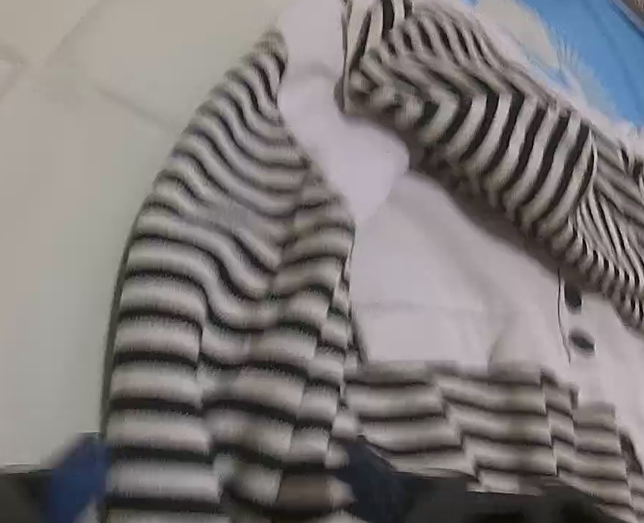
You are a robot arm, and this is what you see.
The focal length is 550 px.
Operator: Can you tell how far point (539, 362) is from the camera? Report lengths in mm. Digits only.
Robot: 310
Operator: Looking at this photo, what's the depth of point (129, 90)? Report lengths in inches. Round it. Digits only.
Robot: 10
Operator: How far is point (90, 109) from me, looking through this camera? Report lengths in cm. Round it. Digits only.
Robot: 24
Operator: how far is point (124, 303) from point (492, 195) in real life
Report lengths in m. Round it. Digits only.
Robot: 0.22
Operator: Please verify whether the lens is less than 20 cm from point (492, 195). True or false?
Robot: False.
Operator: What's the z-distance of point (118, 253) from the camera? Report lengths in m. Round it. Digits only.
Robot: 0.22
